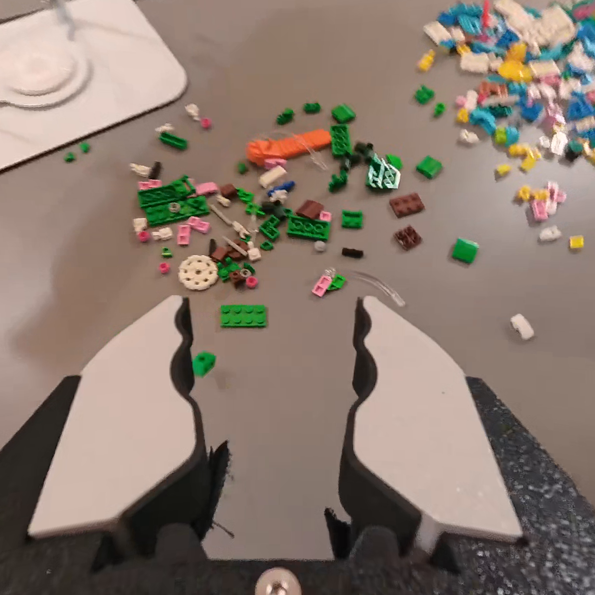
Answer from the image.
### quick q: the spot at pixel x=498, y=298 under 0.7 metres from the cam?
Yes

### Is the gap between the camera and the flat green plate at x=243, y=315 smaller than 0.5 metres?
Yes

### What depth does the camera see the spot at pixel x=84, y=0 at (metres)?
0.396 metres

